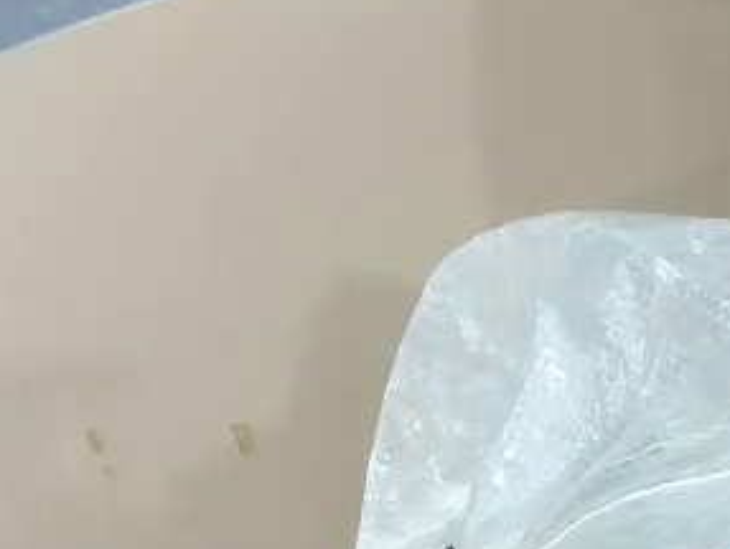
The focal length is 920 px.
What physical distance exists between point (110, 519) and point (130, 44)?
0.667 feet

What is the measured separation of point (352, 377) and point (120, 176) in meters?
0.13

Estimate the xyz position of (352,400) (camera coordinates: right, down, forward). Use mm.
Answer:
(-6, 51, 375)

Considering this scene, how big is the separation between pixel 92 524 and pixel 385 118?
211mm

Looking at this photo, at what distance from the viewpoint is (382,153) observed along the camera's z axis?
39.7cm

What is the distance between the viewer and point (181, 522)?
14.06 inches

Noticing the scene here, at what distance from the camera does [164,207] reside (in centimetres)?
38.2

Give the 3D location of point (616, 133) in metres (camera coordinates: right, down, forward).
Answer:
(0.114, -0.068, 0.413)

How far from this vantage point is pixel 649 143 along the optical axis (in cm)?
41.4

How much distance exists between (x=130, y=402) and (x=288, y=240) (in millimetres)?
93

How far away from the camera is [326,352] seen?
0.38 m

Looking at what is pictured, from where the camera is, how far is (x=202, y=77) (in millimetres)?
396

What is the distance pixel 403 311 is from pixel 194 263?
0.293ft

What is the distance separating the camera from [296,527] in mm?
362

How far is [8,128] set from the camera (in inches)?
15.03

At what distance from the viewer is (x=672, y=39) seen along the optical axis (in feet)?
1.40

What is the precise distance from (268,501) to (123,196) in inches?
5.55

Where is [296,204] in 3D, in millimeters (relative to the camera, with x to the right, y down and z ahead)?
(-29, -30, 389)
